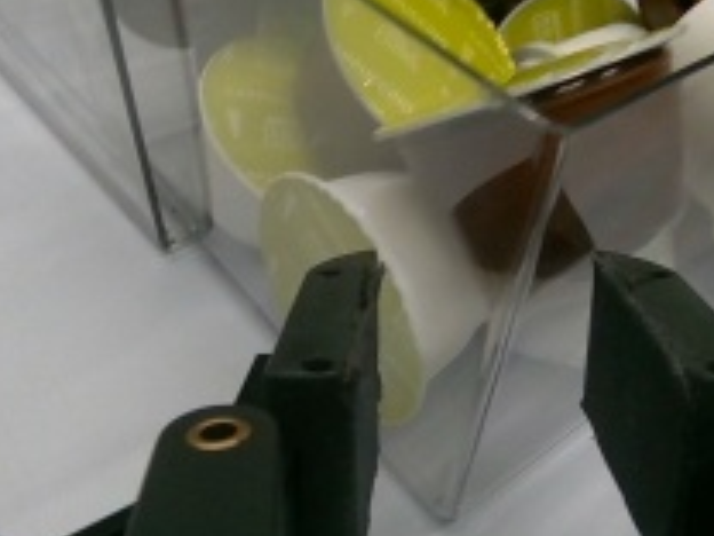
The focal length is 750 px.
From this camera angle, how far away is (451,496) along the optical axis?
19.2 centimetres

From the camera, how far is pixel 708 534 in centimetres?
7.9

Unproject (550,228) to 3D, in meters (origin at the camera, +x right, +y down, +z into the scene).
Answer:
(0.031, -0.006, 0.119)

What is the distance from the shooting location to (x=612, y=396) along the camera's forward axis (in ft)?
0.322

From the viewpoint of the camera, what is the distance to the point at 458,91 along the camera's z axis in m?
0.115

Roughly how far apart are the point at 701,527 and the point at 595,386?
32 millimetres

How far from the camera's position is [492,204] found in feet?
0.404

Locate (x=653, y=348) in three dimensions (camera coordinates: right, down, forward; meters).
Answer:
(0.034, 0.009, 0.084)

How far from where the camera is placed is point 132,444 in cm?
22.2

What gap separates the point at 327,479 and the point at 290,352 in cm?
1.4

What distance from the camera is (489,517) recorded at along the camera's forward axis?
0.676ft

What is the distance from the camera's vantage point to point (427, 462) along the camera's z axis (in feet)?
0.631

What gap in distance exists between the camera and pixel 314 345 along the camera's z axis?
0.085 meters

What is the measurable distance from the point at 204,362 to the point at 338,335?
0.165m

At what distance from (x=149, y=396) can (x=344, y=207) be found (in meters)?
0.105

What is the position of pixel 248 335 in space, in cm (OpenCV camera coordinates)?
(-3.5, 2.2, 25.1)
